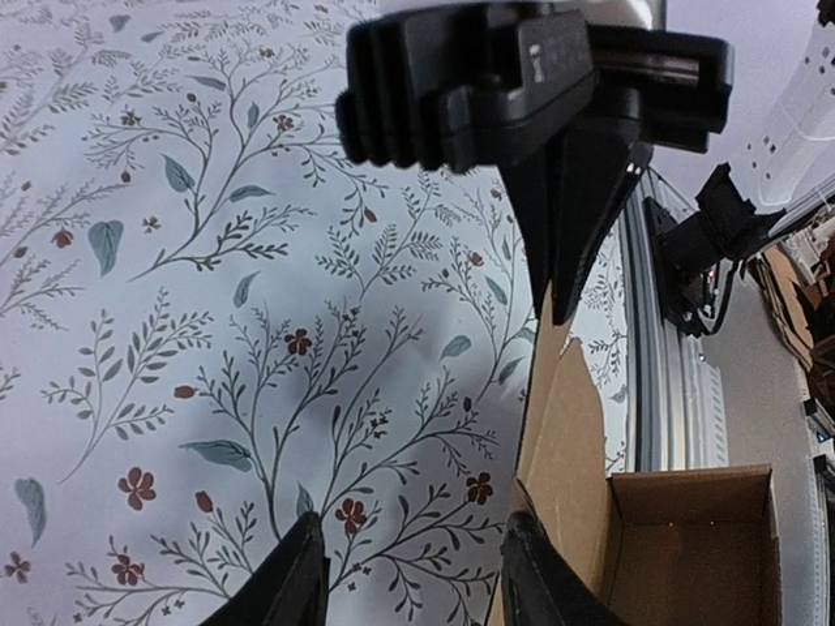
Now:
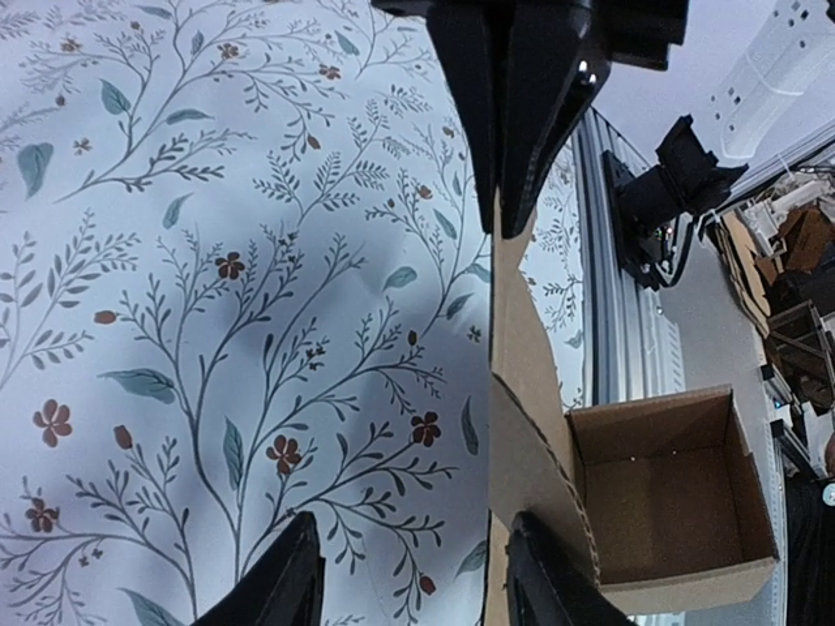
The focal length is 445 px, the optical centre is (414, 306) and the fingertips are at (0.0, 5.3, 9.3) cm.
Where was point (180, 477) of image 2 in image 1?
[257, 537]
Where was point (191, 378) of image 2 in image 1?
[266, 448]
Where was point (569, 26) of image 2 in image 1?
[619, 137]
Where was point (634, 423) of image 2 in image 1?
[673, 491]
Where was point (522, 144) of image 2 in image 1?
[574, 242]
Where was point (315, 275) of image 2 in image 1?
[377, 349]
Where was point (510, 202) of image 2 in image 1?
[562, 295]
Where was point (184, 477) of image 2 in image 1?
[261, 537]
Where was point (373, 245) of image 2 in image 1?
[430, 316]
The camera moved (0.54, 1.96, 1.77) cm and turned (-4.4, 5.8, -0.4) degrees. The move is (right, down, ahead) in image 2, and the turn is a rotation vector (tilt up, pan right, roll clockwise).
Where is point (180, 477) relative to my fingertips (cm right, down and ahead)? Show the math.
In image 1: (257, 537)
Lens distortion: too large to triangulate
Depth by eye ≈ 14.6 cm
Right of the camera ≈ -8.9 cm
Down from the camera ≈ 6.6 cm
From the fingertips = (right, down, depth) - fingertips = (-8.9, 6.6, 14.6) - (0.0, 5.3, 9.3) = (-8.9, 1.3, 5.3) cm
If I closed now, would that point be between the fingertips? no
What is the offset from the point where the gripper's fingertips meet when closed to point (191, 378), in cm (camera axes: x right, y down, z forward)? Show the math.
In image 1: (266, 448)
Lens distortion: too large to triangulate
Depth by eye ≈ 16.4 cm
Right of the camera ≈ -9.1 cm
Down from the camera ≈ 3.0 cm
From the fingertips = (right, down, depth) - fingertips = (-9.1, 3.0, 16.4) - (0.0, 5.3, 9.3) = (-9.1, -2.3, 7.1) cm
If I closed now, would that point be between the fingertips? no
